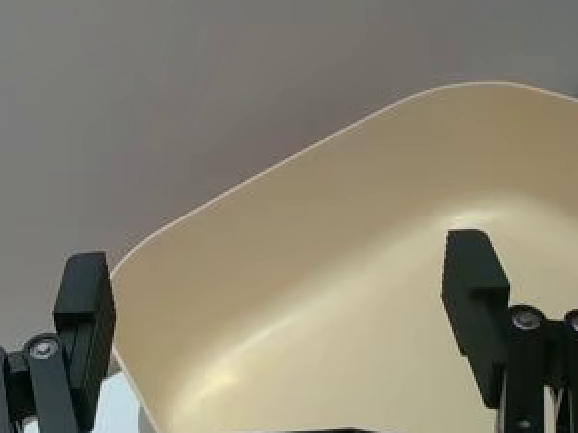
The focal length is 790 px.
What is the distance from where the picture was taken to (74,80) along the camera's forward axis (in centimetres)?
35.4

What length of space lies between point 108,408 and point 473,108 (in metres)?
0.243

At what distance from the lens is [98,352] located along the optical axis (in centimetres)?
16.6

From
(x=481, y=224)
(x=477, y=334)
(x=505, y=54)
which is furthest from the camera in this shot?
(x=505, y=54)

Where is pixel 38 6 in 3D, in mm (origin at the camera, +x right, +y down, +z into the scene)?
(-111, -92, 333)

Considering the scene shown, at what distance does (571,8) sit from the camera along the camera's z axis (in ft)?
1.685

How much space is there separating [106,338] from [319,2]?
0.926ft

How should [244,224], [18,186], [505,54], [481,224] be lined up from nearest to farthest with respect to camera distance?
[18,186] → [244,224] → [481,224] → [505,54]

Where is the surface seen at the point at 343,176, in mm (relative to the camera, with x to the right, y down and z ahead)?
(28, -22, 417)

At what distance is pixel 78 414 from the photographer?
0.510 feet

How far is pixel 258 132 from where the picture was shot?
0.418m

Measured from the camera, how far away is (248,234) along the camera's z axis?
0.396m

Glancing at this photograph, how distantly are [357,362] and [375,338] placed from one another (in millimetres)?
18

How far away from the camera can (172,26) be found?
0.370m

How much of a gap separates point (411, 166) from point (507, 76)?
117 millimetres

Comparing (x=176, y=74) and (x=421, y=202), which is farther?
(x=421, y=202)

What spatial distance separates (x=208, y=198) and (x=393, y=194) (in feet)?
0.331

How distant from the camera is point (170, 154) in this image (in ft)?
1.295

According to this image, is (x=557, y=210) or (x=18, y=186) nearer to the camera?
(x=18, y=186)

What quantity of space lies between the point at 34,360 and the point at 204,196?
26.0 centimetres

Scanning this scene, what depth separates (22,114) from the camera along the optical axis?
0.347 m

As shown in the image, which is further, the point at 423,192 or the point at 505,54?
the point at 505,54

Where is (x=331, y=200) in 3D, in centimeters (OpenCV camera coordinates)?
(2.2, -0.9, 41.7)
